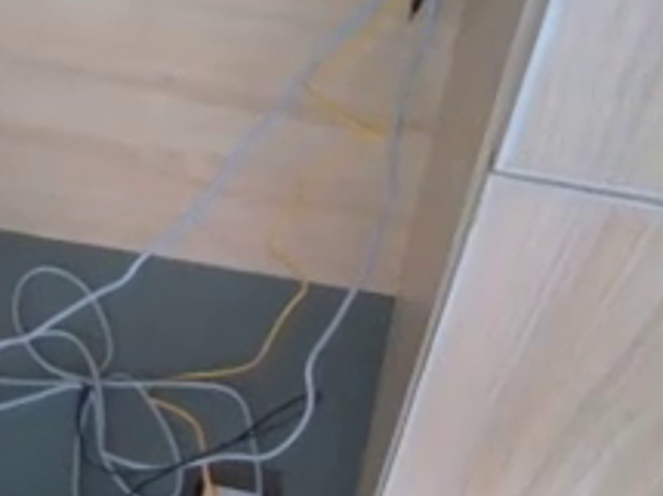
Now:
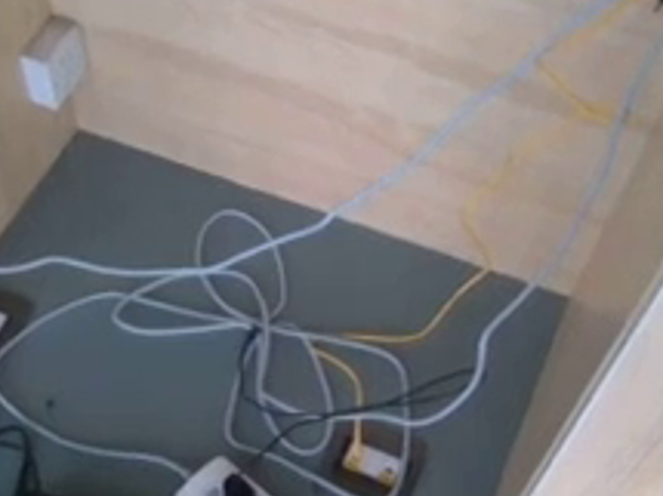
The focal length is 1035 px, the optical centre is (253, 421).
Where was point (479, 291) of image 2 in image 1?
[304, 306]
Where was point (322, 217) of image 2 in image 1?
[135, 258]
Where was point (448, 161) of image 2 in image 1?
[247, 187]
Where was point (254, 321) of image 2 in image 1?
[84, 380]
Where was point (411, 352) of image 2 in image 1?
[249, 382]
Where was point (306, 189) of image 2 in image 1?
[113, 233]
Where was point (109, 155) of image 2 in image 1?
out of view
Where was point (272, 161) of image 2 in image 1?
[74, 212]
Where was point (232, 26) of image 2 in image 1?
out of view
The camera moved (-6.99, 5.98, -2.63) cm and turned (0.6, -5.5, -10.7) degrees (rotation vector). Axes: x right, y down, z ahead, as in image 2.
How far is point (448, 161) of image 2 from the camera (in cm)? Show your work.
In image 1: (247, 187)
Lens distortion: small
With the camera's turn undone = (247, 187) rotated by (-0.6, 5.5, 10.7) degrees = (389, 209)
Parallax in x = 389 - 448 = -59 px
Pixels from centre = 389 - 253 = 136 px
Depth = (focal length * move right - pixels from centre * move ahead) / parallax = (1035 * (-6.99) - 136 * (-2.63)) / (-59) = (-7234.65 - (-357.68)) / (-59) = -6876.97 / (-59) = 116.6 cm
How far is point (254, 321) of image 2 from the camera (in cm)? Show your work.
In image 1: (84, 380)
Lens distortion: small
With the camera's turn undone = (84, 380) rotated by (-0.6, 5.5, 10.7) degrees = (194, 370)
Parallax in x = 194 - 254 = -60 px
Pixels from centre = 194 - 253 = -59 px
Depth = (focal length * move right - pixels from centre * move ahead) / parallax = (1035 * (-6.99) - (-59) * (-2.63)) / (-60) = (-7234.65 - 155.17) / (-60) = -7389.82 / (-60) = 123.2 cm
